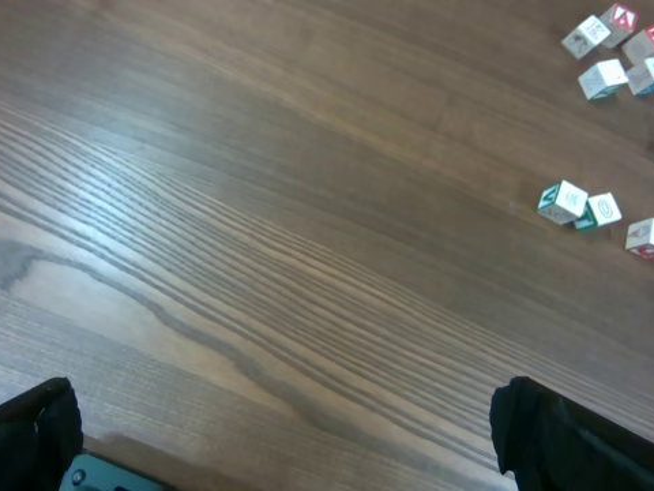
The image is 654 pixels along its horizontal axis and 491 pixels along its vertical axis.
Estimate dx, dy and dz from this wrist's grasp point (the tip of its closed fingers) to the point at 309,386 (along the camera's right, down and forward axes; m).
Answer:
(-0.007, 0.089, 0.292)

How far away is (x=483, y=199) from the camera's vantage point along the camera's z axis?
0.473 metres

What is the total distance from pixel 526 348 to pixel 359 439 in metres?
0.187

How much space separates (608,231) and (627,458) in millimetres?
507

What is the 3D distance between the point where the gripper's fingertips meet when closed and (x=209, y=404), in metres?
0.301

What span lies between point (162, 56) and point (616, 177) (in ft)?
1.672

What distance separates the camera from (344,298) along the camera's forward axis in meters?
0.414

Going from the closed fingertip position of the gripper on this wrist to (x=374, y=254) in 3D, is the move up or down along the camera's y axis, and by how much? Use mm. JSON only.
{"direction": "up", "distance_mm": 25}

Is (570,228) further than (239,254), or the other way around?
(570,228)

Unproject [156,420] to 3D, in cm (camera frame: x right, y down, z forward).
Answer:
(-14.1, 14.4, 35.2)

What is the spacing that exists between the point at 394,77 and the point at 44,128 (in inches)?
14.06

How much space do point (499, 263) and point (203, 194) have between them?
300 mm

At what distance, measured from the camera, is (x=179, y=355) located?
1.209 feet

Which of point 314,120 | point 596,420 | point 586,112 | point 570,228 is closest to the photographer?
point 596,420

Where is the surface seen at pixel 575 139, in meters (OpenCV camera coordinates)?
(0.280, -0.119, 0.520)

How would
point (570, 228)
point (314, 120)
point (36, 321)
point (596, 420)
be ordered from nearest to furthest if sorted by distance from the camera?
point (596, 420) < point (36, 321) < point (314, 120) < point (570, 228)

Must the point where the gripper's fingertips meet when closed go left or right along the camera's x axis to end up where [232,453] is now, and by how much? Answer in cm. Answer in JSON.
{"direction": "left", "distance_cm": 7.0}

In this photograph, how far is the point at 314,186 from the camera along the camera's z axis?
0.435m

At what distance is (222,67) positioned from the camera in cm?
44.5

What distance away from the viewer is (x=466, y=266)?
45.0 centimetres

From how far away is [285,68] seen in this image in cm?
46.1

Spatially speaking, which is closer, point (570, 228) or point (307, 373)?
point (307, 373)

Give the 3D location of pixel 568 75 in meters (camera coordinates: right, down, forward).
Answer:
(0.284, -0.200, 0.543)

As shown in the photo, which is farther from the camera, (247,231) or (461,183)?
(461,183)

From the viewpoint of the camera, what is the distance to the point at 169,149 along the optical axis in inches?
16.20

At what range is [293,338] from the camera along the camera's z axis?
1.291 ft

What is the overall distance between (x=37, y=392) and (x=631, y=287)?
55.2 centimetres
